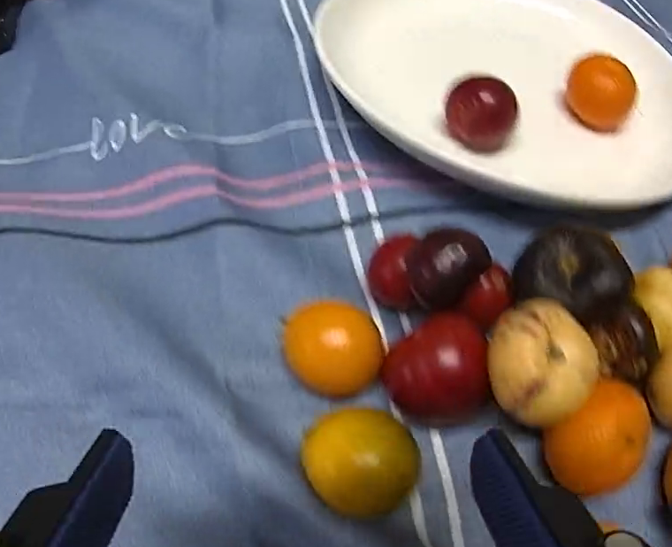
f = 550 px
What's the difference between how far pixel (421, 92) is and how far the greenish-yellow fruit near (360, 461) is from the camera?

142 millimetres

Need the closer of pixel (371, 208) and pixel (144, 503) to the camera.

pixel (144, 503)

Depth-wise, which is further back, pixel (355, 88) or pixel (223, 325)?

pixel (355, 88)

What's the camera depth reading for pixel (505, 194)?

245 millimetres

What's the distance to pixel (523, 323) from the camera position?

173 millimetres

